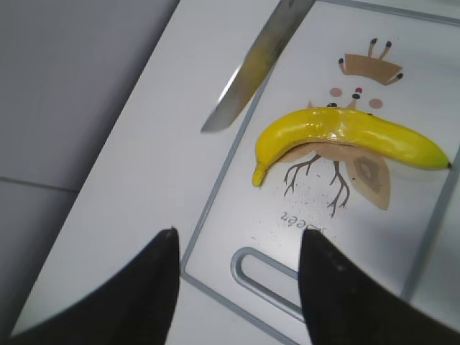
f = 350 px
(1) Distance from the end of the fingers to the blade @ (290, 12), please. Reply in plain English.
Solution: roughly 38 centimetres
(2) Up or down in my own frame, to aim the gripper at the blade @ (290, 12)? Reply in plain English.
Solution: The gripper should go up.
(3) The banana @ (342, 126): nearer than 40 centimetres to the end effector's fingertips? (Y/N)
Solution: Y.
